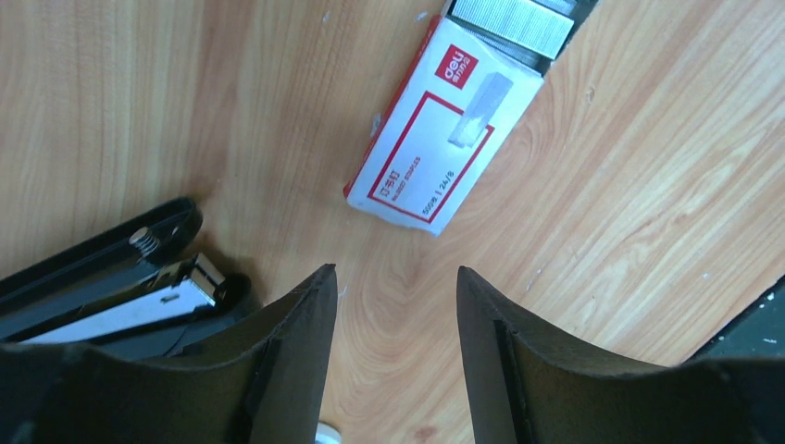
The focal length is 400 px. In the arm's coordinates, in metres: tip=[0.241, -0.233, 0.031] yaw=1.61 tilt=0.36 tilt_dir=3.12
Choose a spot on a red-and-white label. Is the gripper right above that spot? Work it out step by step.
Red-and-white label: pixel (456, 67)
Where the gripper would land: (395, 240)
Offset right in the picture ≈ 0.018 m
Offset up in the picture ≈ 0.071 m
Picture right, in the arm's axes = (cos(yaw), sin(yaw)) = (cos(1.61), sin(1.61)) = (-0.039, 0.999)
Picture up, in the arm's axes = (-sin(yaw), cos(yaw)) = (-0.999, -0.039)
Move = offset right × picture right + offset up × picture up = 0.018 × (-0.039, 0.999) + 0.071 × (-0.999, -0.039) = (-0.072, 0.015) m
Target = tip + move = (0.241, -0.233) + (-0.072, 0.015) = (0.169, -0.218) m
Length of the move = √((-0.072)² + 0.015²) = 0.074 m
Lined up (within 0.02 m)? 0.074 ≥ 0.02, so no
